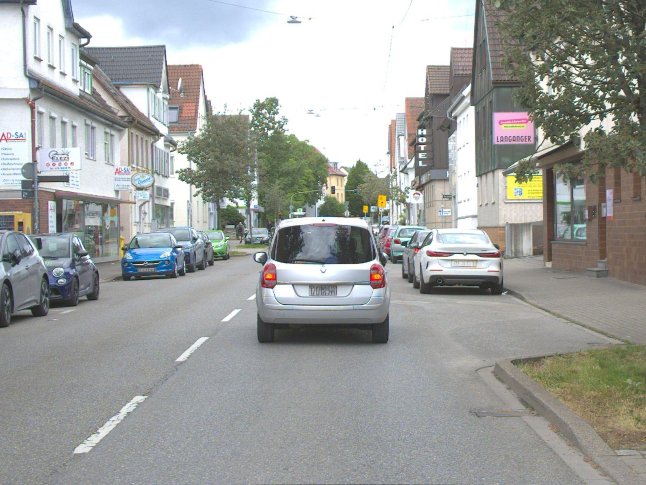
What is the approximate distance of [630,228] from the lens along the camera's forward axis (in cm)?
3108

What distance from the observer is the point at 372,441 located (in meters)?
9.89

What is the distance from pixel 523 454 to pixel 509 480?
0.89 m

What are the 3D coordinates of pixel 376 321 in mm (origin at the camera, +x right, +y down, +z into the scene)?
(633, 931, 16352)

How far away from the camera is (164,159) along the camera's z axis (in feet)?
233

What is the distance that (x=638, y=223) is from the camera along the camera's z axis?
30150mm

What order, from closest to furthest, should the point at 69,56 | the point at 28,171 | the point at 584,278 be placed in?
the point at 584,278
the point at 28,171
the point at 69,56

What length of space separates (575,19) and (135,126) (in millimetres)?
47451

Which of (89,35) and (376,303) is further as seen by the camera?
(89,35)

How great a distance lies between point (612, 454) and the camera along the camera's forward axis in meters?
9.07

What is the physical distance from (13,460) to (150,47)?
67.1 m

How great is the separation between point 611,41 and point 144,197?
53.5 m

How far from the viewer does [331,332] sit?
17.1 metres

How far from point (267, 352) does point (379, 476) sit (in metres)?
8.02

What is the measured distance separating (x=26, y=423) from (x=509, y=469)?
4165 millimetres

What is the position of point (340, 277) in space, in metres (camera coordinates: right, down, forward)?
(0.21, 0.41, 16.36)

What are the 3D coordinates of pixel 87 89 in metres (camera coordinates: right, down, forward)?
(-8.61, -5.57, 50.71)

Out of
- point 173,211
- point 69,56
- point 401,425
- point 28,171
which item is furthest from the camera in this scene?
point 173,211

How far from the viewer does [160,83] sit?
71.5 meters

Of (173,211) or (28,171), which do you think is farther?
(173,211)

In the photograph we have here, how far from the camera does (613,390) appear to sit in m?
12.7

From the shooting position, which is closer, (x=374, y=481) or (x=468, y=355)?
(x=374, y=481)

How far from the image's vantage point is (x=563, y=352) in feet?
54.7
